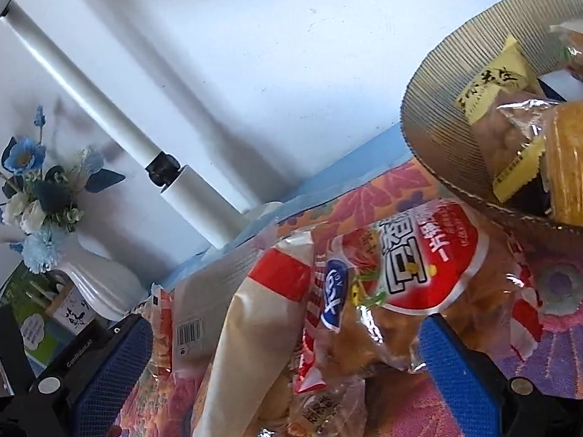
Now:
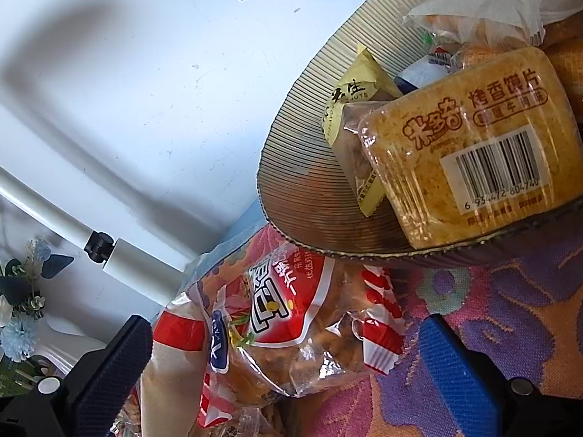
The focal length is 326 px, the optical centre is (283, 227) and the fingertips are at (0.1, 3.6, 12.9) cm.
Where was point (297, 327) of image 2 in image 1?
[439, 295]
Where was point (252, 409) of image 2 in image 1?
[359, 380]
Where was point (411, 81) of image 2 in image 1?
[553, 87]
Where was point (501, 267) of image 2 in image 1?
out of view
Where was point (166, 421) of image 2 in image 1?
[243, 380]
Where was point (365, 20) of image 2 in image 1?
[504, 16]
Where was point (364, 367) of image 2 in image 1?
[505, 350]
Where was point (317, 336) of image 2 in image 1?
[458, 309]
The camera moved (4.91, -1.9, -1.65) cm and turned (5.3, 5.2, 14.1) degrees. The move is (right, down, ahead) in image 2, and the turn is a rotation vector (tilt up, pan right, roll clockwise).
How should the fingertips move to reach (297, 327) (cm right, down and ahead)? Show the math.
Same point in image 1: (439, 295)
Lens distortion: too large to triangulate
Depth by eye ≈ 13.1 cm
Right of the camera ≈ 0.6 cm
Down from the camera ≈ 4.2 cm
Offset = (right, down, depth) - fingertips = (0.6, 4.2, 13.1) - (0.1, 3.6, 12.9) = (0.5, 0.6, 0.2) cm
Between the fingers? yes
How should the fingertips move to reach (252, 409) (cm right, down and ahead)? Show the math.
Same point in image 1: (359, 380)
Lens distortion: too large to triangulate
Depth by eye ≈ 13.8 cm
Right of the camera ≈ -1.5 cm
Down from the camera ≈ 8.8 cm
Offset = (right, down, depth) - fingertips = (-1.5, 8.8, 13.8) - (0.1, 3.6, 12.9) = (-1.6, 5.2, 0.9) cm
Between the fingers? no
